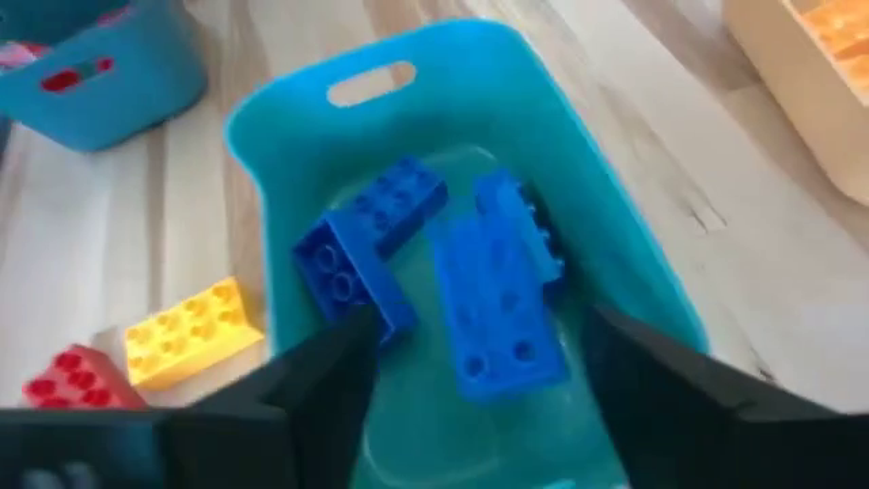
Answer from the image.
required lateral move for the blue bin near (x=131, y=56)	Left
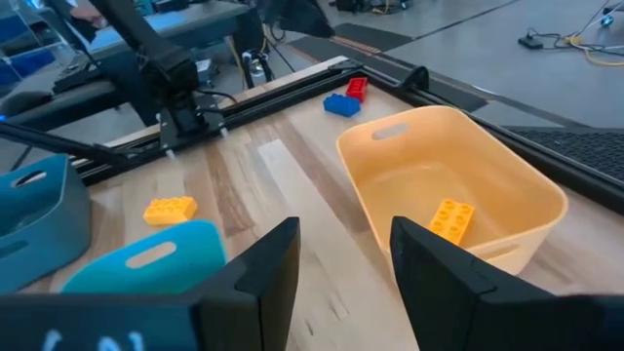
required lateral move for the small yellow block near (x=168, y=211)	Left
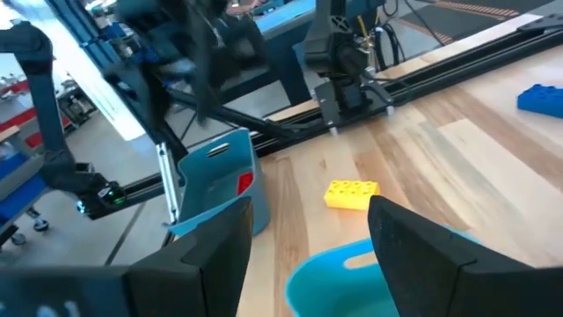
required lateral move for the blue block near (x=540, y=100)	Right
